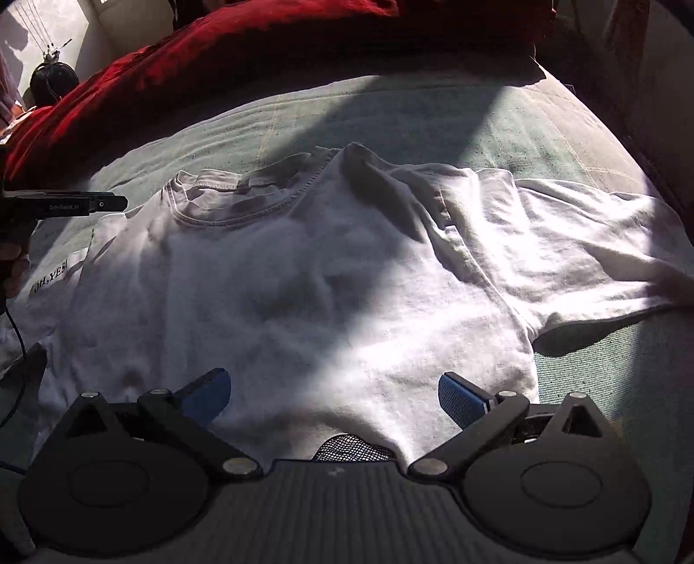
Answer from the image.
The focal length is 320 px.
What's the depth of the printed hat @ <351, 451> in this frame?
about 176 mm
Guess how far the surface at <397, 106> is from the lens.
about 344 mm
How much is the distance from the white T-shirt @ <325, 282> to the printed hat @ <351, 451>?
about 117 mm
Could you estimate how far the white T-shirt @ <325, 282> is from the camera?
about 231 mm
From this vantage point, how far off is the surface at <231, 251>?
about 260 mm
